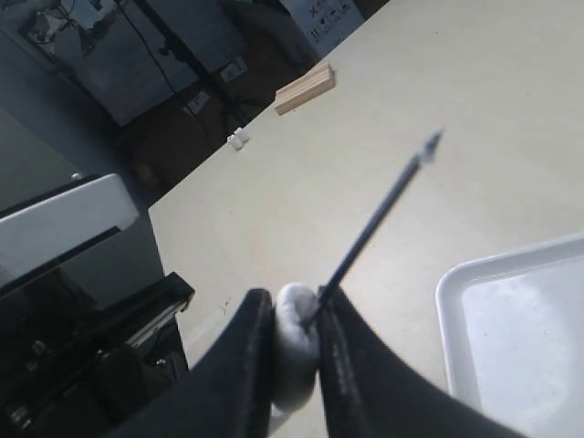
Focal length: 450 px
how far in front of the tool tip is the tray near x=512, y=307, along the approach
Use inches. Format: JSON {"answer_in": 7.5}
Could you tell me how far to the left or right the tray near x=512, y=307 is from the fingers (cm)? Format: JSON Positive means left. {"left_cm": -16.9}
